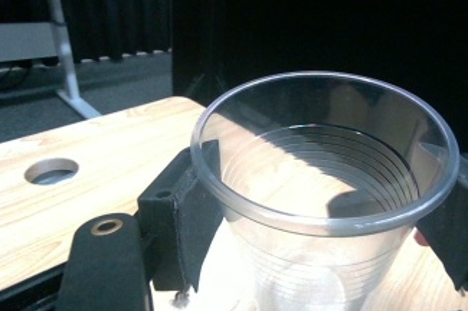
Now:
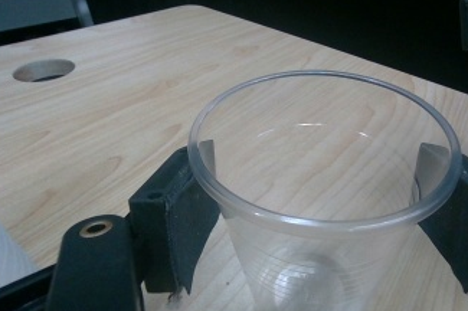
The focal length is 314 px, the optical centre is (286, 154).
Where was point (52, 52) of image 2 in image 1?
[58, 149]
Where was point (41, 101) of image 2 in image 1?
[51, 207]
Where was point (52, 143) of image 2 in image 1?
[64, 254]
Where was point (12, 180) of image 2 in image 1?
hidden
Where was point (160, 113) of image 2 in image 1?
hidden
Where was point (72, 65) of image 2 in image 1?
[76, 166]
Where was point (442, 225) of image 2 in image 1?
on the gripper
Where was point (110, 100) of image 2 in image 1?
[111, 208]
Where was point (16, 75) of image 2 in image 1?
[27, 174]
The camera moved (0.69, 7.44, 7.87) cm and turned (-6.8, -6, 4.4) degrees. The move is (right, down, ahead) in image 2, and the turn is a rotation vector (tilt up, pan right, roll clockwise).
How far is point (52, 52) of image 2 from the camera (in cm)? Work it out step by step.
Match in image 1: (58, 149)
Lens distortion: small
Corrected for the turn = (58, 149) rotated by (6.8, 6, -4.4) degrees = (103, 128)
Disparity in y = 128 - 52 = 76 px
Pixels from centre = 128 - 154 = -26 px
Depth = (focal length * move down - pixels from centre * move ahead) / disparity = (314 * 7.44 - (-26) * 7.87) / 76 = (2336.16 - (-204.62)) / 76 = 2540.78 / 76 = 33.4 cm
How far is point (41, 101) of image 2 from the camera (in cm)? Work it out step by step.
Match in image 1: (51, 207)
Lens distortion: small
Corrected for the turn = (51, 207) rotated by (6.8, 6, -4.4) degrees = (105, 182)
Disparity in y = 182 - 101 = 81 px
Pixels from centre = 182 - 154 = 28 px
Depth = (focal length * move down - pixels from centre * move ahead) / disparity = (314 * 7.44 - 28 * 7.87) / 81 = (2336.16 - 220.36) / 81 = 2115.8 / 81 = 26.1 cm
